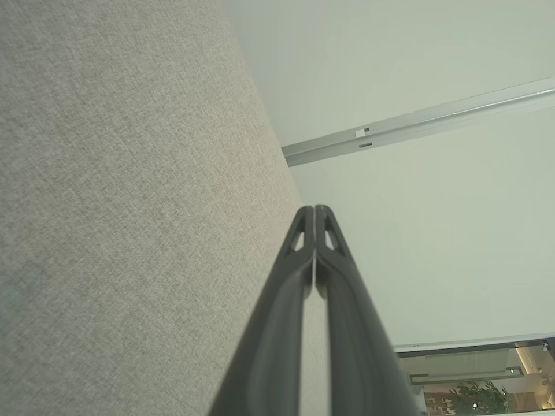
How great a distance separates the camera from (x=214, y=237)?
9.54 inches

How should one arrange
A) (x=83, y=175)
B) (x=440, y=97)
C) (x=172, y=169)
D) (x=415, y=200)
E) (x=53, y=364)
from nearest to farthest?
(x=53, y=364)
(x=83, y=175)
(x=172, y=169)
(x=440, y=97)
(x=415, y=200)

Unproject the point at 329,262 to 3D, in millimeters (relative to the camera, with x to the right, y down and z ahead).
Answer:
(14, 15, 76)

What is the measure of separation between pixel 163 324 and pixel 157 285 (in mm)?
26

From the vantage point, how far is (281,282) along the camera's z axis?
70 millimetres

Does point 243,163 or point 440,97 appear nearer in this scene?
point 243,163

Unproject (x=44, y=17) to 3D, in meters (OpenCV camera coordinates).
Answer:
(-0.122, -0.099, 0.147)

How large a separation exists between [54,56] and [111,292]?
5.06 inches

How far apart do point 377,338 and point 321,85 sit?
717mm

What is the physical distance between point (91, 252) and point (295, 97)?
0.657 m

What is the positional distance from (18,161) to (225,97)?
0.670ft

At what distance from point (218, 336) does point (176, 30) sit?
260 millimetres

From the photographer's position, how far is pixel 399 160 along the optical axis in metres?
0.764

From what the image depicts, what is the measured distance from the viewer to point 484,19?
1.745ft

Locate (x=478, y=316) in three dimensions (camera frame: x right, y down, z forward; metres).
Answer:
(0.794, 0.434, 1.038)

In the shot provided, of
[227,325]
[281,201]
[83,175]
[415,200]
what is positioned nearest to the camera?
[83,175]

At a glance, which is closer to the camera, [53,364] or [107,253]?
[53,364]

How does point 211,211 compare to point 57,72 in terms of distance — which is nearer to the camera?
point 57,72

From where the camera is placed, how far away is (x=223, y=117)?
28.9 cm

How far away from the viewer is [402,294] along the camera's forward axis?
3.440ft

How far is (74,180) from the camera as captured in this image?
15.2cm

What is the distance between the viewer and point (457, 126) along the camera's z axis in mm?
677

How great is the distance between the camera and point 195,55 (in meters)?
0.265
